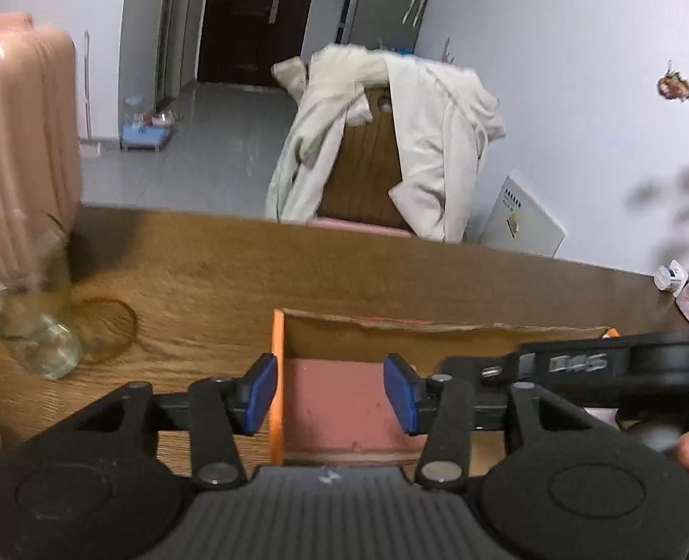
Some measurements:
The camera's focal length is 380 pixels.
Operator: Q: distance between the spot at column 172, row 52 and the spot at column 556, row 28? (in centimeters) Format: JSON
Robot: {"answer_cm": 332.8}
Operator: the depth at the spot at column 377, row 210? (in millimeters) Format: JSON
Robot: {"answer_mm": 1011}
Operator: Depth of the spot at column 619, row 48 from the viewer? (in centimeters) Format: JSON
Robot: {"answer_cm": 75.8}
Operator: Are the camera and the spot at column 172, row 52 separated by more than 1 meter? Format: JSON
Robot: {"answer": true}
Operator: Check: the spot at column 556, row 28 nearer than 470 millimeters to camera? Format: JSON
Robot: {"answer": false}
